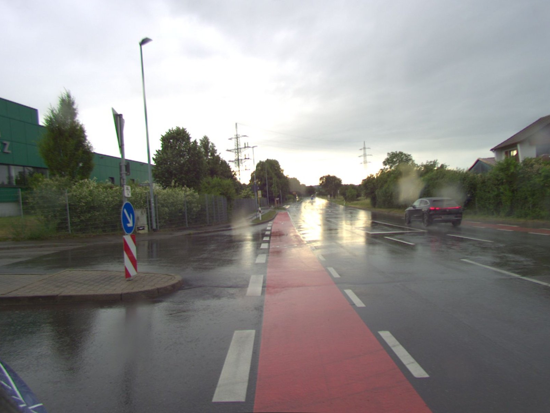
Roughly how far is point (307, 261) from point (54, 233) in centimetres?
1282

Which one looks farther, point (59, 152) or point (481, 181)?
point (481, 181)

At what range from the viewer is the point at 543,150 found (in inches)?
1314

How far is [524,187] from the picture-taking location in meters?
19.7

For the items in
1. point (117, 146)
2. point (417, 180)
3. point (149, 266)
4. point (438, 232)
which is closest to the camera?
point (117, 146)

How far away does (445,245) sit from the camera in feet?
54.8

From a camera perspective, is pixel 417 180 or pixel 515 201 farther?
pixel 417 180

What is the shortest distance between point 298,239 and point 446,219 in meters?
7.61

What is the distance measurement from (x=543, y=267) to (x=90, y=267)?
23460 mm

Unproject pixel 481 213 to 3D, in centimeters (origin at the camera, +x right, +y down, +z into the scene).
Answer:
(1423, 44, 2347)

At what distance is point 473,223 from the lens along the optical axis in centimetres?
1664

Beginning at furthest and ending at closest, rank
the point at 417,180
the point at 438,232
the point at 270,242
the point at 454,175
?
the point at 417,180 > the point at 454,175 > the point at 438,232 > the point at 270,242

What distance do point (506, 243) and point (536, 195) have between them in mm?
3600

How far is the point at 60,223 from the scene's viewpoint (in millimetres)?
16262

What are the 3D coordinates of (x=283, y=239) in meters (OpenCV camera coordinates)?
(0.40, 1.45, 15.45)

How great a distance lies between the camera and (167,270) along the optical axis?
20609mm

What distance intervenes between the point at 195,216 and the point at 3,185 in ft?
47.6

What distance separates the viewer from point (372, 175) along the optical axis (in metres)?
49.0

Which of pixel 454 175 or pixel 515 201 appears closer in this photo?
pixel 515 201

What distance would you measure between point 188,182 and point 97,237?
36.2 feet

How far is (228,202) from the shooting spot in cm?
3161

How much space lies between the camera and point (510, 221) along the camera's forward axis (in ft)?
62.7

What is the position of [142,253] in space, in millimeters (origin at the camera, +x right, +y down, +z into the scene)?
(-7009, 2403, 18253)
